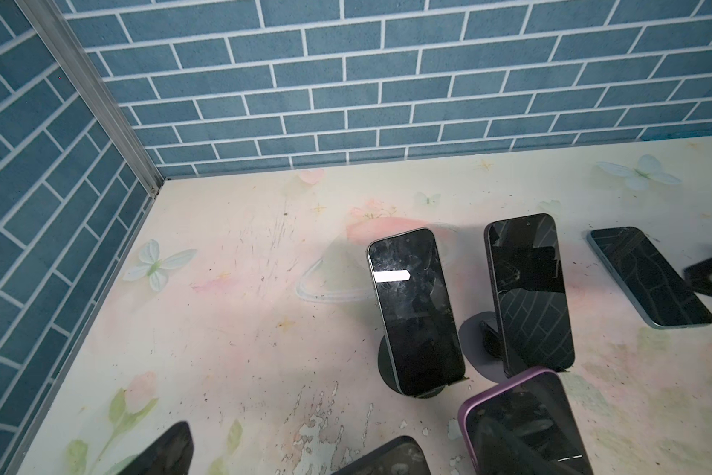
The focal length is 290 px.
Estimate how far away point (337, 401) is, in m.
0.334
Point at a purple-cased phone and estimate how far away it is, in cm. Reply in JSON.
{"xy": [531, 373], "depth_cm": 18.5}
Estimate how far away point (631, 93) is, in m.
0.526
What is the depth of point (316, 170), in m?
0.595
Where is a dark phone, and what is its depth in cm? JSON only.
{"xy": [403, 257], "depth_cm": 28.2}
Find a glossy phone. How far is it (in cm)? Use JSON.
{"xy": [656, 289], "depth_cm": 36.9}
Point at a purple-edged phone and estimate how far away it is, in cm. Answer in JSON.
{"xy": [517, 422], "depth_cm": 18.1}
